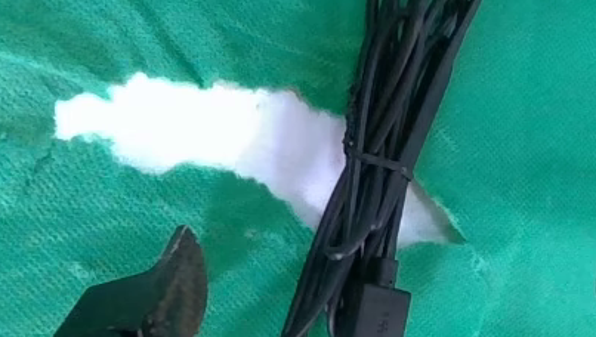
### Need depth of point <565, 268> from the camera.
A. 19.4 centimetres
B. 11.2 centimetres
A

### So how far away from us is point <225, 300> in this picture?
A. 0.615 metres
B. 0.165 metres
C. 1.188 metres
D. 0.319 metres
B

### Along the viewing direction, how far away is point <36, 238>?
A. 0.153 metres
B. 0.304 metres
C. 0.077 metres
A

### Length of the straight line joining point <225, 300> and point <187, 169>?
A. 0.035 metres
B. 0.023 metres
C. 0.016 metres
A

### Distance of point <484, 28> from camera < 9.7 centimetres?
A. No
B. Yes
A

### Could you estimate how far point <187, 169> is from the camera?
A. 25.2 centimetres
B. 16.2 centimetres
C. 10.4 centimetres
B

